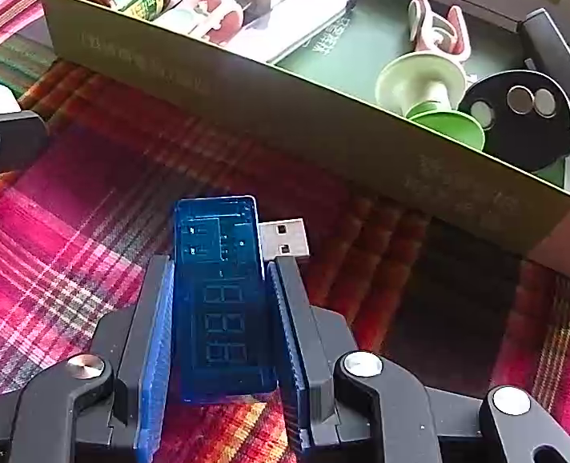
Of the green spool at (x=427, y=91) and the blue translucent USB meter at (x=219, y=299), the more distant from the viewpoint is the green spool.
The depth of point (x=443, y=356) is 0.137 m.
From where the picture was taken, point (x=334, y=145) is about 0.153 m away.
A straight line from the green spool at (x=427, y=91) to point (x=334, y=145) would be 0.037 m long.
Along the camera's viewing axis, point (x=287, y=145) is 0.164 m out.
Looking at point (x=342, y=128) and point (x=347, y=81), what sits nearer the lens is point (x=342, y=128).
